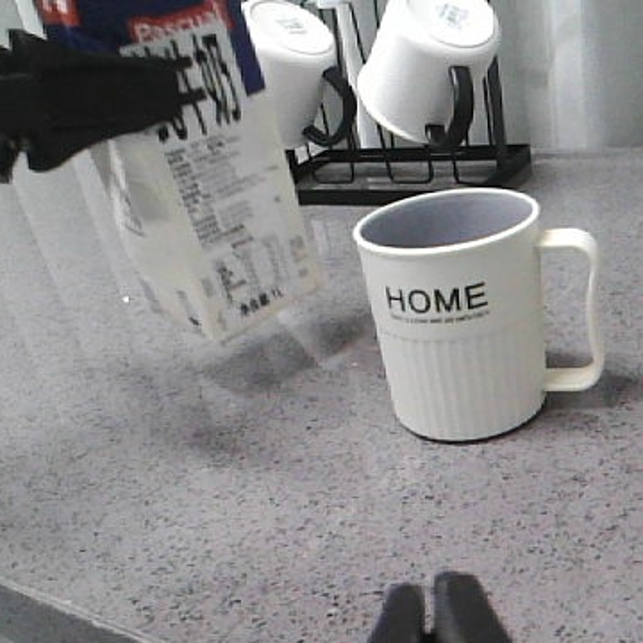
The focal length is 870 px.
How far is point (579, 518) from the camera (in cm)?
33.4
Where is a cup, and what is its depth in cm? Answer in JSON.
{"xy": [459, 311], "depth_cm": 34.8}
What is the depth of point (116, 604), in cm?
33.5
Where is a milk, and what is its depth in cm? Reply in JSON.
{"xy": [208, 215], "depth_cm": 41.9}
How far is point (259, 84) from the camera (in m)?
0.417
